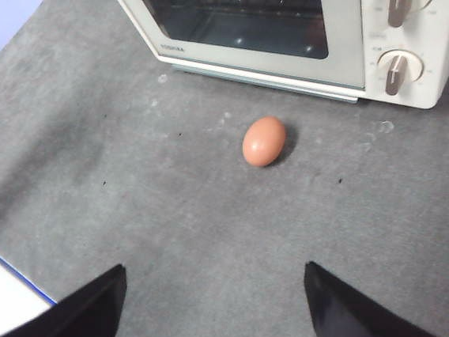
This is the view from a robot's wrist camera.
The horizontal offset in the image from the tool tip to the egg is 53 mm to the right.
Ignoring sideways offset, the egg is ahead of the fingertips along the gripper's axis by 264 mm.
